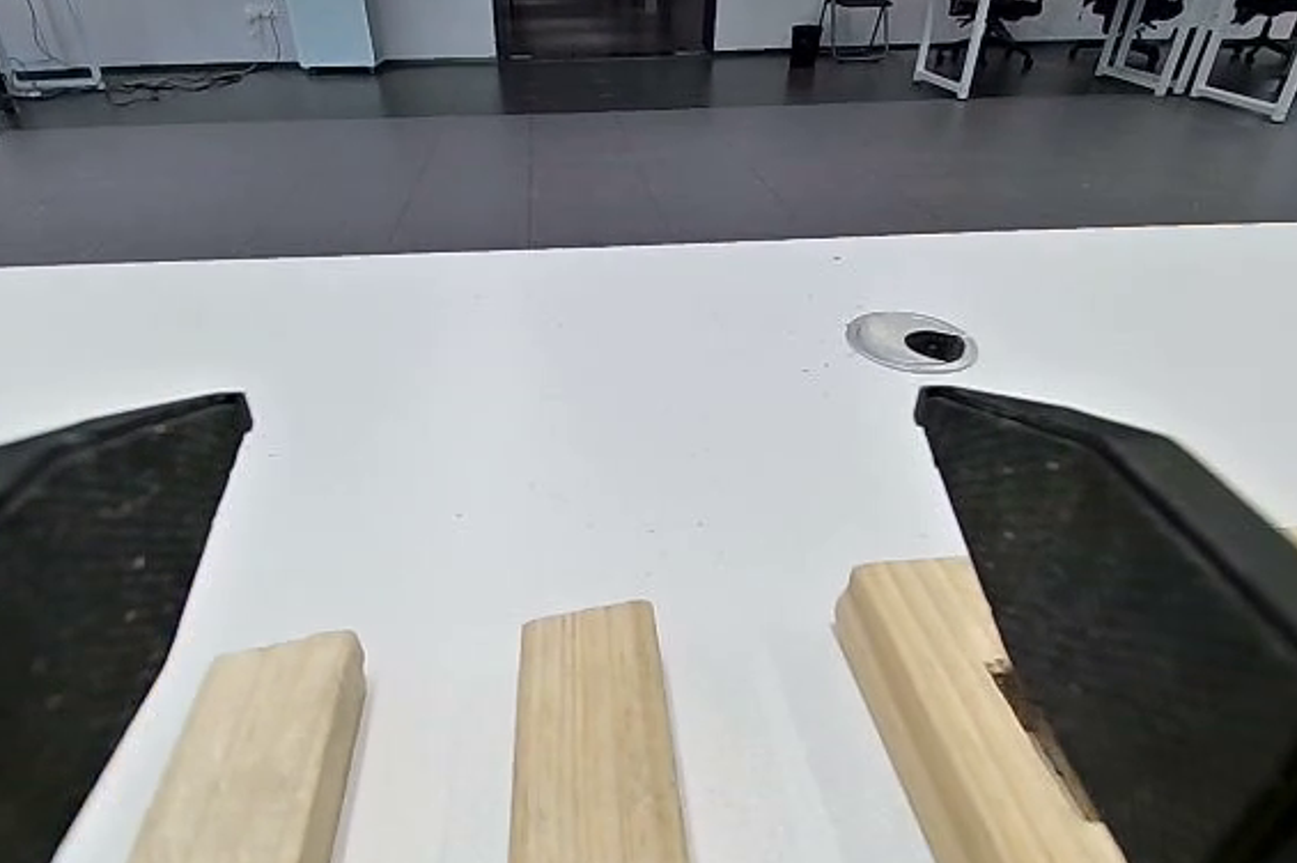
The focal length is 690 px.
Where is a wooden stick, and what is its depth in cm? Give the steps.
Position in the image: (235, 838)
Endpoints: (170, 762), (343, 797)
Size in the image = √((343 - 170)² + (797 - 762)²) = 177 px
Real size ≈ 4.0 cm
Depth = focal length × real size / size in the image = 690 × 4.0 / 177 = 15.6 cm
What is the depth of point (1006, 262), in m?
0.444
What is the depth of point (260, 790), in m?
0.157
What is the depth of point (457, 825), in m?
0.162
